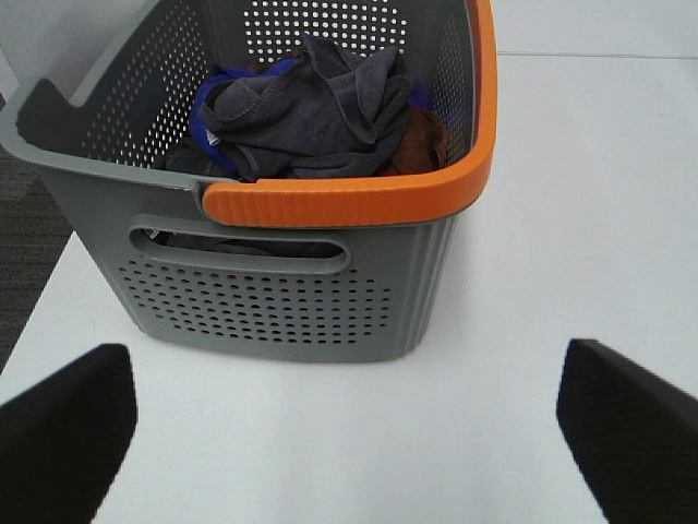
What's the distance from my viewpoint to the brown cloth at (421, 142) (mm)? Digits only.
451

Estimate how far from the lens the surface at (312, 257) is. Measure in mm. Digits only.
318

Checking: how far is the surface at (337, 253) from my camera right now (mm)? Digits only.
309

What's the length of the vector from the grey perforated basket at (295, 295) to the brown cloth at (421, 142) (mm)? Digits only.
194

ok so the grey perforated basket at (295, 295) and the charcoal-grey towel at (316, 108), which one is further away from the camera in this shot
charcoal-grey towel

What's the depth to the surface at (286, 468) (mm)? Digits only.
355

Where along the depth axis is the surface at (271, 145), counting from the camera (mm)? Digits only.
412

